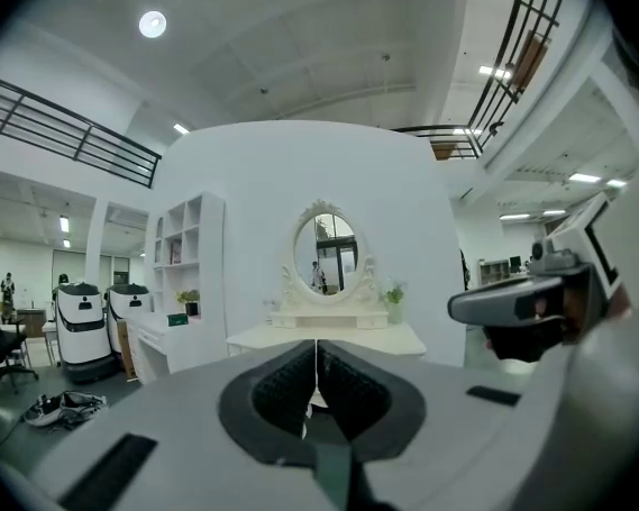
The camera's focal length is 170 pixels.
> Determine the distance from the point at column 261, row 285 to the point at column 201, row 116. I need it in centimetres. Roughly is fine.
492 centimetres
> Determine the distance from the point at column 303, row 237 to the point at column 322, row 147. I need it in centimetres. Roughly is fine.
79 centimetres
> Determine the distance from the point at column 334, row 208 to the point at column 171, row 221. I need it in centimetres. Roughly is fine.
183 centimetres
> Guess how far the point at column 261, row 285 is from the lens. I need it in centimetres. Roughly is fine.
129 centimetres
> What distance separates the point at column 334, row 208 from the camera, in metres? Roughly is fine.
1.12 metres
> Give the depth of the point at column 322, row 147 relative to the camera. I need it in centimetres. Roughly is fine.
127 centimetres
